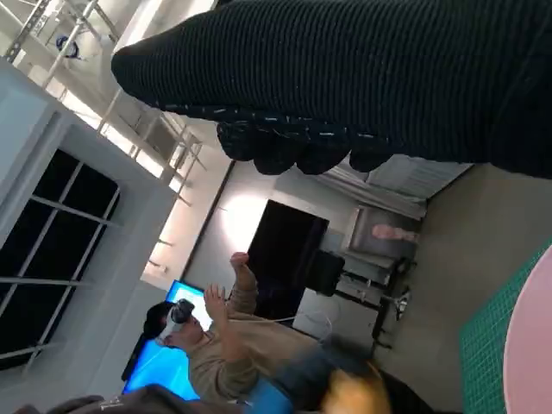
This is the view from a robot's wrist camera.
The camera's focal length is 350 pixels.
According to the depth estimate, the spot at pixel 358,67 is 2.8 inches from the camera.
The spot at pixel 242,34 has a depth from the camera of 3.1 inches.
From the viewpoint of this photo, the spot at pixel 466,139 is 2.7 inches away.
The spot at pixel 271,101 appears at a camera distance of 3.2 inches.
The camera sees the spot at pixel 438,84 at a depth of 2.6 inches.
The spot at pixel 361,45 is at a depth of 2.8 inches.
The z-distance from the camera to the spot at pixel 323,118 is 3.0 inches.
